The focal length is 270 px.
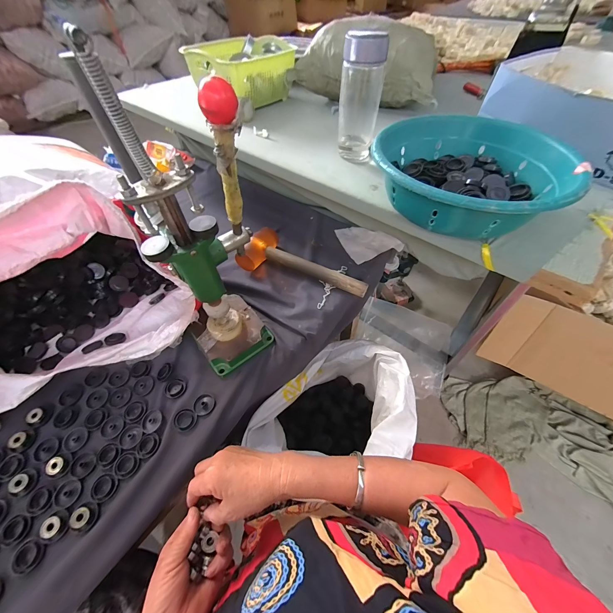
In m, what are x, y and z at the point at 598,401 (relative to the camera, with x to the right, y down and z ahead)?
(0.817, 0.267, 0.746)

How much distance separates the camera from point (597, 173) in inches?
17.76

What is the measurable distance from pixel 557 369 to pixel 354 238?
0.697 metres

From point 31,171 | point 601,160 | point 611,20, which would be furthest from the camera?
point 611,20

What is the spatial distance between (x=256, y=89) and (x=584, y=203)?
71.6cm

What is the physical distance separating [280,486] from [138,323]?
1.334 ft

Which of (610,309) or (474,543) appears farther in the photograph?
(610,309)

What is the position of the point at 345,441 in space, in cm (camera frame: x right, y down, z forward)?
(9.6, 33.1, 65.3)

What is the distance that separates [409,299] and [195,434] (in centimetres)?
100.5

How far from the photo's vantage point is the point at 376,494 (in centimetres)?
30.2

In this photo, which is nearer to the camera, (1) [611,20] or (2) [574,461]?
(2) [574,461]

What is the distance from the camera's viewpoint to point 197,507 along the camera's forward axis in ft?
1.063

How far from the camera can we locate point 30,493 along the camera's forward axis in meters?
0.364

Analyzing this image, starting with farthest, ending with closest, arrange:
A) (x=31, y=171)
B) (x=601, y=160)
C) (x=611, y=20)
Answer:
(x=611, y=20) → (x=31, y=171) → (x=601, y=160)

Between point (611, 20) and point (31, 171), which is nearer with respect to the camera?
point (31, 171)

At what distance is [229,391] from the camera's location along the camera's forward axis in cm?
43.8

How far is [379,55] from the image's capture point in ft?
1.378

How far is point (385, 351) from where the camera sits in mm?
566

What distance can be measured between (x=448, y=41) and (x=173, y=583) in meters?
1.626

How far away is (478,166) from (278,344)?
1.484 feet

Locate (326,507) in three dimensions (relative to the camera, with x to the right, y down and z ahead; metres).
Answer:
(0.027, 0.271, 0.360)

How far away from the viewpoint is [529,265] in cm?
35.1

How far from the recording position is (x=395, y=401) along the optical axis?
20.42 inches
